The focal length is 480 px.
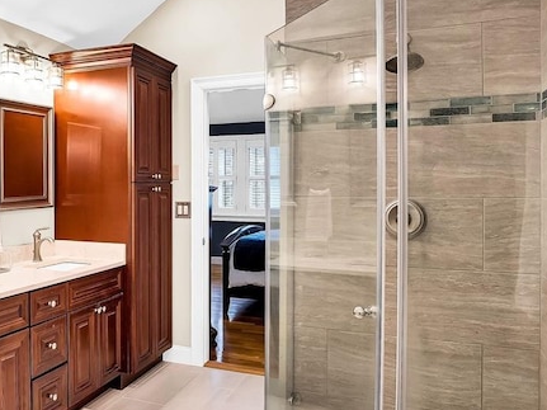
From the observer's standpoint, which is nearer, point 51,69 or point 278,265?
point 278,265

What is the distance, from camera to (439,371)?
2001mm

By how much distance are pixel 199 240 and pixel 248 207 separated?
4.18 m

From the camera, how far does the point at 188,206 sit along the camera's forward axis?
3570 mm

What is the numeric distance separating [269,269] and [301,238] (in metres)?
0.23

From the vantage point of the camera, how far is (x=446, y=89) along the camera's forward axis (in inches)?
78.4

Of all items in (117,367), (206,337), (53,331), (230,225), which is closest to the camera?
(53,331)

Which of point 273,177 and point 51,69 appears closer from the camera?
point 273,177

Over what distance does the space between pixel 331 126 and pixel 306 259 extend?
0.58m

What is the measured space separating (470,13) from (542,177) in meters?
0.70

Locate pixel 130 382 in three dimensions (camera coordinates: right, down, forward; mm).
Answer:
(-973, 1206, 3117)

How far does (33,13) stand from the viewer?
2.96 m

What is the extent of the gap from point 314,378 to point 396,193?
2.89 feet

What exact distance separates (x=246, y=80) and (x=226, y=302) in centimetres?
240

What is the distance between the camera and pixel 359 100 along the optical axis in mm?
1834

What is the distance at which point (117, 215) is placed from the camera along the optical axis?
123 inches

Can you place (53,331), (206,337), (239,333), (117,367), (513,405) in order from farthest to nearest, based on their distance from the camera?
(239,333), (206,337), (117,367), (53,331), (513,405)

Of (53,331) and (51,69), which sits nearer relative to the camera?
(53,331)

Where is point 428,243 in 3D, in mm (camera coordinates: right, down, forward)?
(635, 159, 2005)

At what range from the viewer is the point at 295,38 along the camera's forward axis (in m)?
2.08

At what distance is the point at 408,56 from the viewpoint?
6.32 ft

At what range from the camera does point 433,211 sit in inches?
78.5

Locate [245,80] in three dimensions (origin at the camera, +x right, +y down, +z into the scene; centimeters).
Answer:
(-21, -89, 346)
